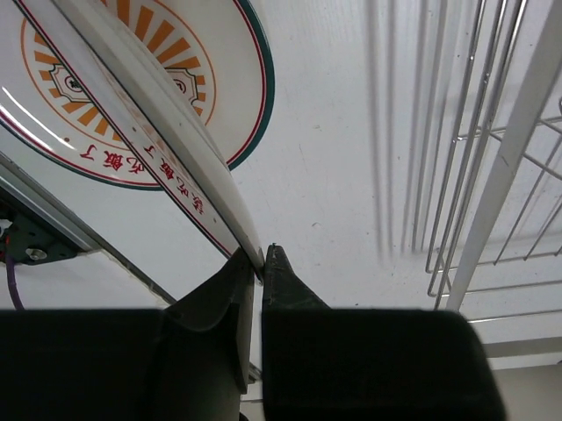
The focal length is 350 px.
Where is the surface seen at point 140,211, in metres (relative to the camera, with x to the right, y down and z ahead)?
(-0.125, -0.002, 0.319)

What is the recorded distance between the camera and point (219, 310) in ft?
0.258

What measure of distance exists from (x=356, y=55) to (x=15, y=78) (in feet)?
0.677

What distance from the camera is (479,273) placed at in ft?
1.422

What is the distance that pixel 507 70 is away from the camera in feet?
0.709

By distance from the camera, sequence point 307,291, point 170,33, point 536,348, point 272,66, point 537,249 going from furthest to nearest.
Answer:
point 537,249 > point 536,348 > point 272,66 > point 170,33 > point 307,291

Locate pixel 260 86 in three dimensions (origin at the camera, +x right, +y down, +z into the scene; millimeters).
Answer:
(-9, -79, 214)

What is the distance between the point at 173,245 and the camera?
0.363m

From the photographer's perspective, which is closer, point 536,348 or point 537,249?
point 536,348

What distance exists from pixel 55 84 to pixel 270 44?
0.132 metres

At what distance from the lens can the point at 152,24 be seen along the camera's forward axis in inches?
7.12

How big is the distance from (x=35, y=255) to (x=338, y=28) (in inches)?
14.31

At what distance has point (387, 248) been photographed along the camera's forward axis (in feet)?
1.248

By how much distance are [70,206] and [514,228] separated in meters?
0.434

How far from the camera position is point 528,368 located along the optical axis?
0.864m

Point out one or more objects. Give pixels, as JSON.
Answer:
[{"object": "held plate", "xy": [150, 97]}]

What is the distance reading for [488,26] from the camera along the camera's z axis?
0.197m

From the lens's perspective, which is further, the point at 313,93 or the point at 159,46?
the point at 313,93
